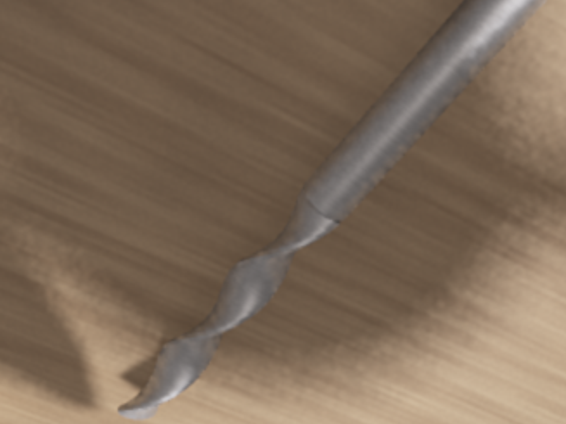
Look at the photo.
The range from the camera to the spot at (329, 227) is 12.8cm.
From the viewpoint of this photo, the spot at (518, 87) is 12.2cm away.
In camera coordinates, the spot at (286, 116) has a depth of 12.7cm.
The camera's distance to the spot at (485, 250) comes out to 13.7cm.
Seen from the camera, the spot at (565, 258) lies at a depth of 13.7cm.
